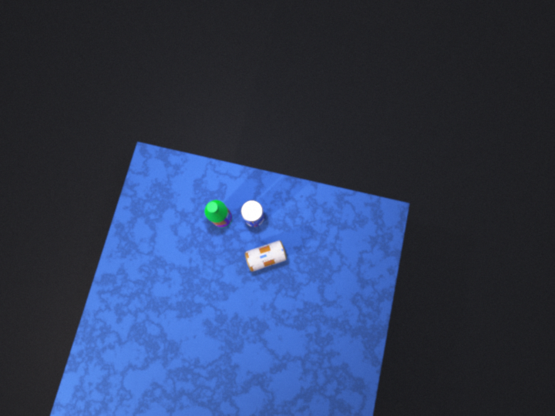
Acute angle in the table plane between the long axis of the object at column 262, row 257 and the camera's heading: 72°
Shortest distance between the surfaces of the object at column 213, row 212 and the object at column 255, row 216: 4.0 centimetres
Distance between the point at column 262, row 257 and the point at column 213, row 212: 22.1 centimetres
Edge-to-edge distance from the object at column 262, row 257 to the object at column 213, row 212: 10.7 centimetres
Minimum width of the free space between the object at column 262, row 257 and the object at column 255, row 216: 7.0 centimetres
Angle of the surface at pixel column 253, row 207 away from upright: 90°
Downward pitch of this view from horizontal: 80°
